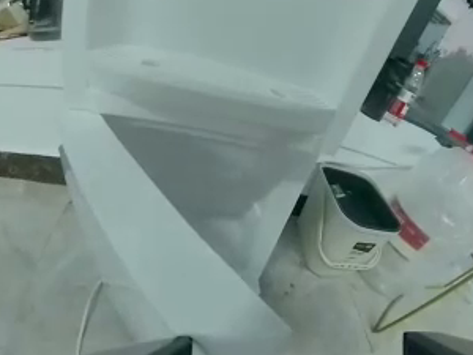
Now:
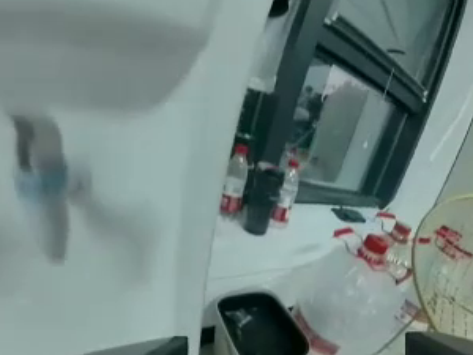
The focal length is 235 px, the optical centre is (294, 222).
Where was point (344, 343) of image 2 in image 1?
[436, 235]
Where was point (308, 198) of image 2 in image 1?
[419, 120]
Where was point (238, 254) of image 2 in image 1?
[351, 130]
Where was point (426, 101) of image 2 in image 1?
out of view
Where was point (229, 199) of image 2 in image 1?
hidden
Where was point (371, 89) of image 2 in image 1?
out of view
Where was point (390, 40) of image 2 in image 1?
out of view
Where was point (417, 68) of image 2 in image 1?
out of view
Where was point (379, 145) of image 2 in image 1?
out of view
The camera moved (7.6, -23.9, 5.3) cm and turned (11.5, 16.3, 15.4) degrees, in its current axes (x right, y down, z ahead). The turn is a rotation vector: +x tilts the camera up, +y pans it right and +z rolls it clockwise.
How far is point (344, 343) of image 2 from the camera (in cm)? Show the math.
Match in image 1: (436, 235)
Lens distortion: too large to triangulate
Depth by eye ≈ 56.8 cm
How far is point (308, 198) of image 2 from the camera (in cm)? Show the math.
Match in image 1: (419, 120)
Lens distortion: too large to triangulate
Depth by eye ≈ 107.8 cm
